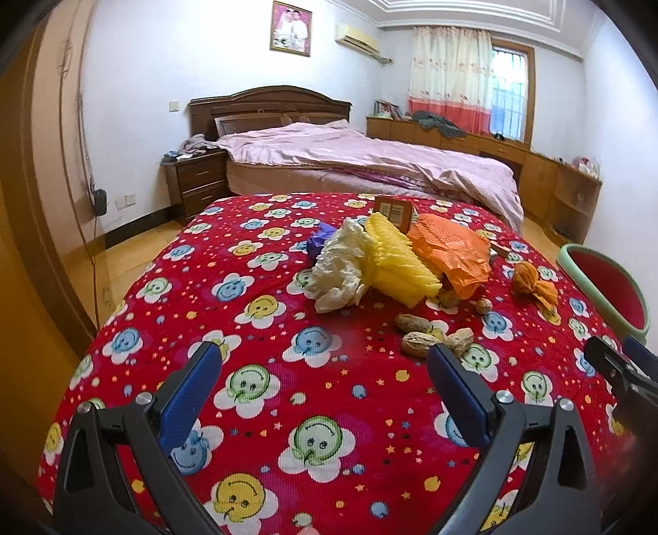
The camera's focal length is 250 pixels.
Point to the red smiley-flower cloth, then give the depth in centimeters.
(288, 371), 15.2 centimetres
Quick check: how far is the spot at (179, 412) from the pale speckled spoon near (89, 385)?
I don't see any pale speckled spoon in this image.
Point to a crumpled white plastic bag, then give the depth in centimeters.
(339, 268), 18.8 centimetres
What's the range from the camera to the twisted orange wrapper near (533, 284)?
~20.7 centimetres
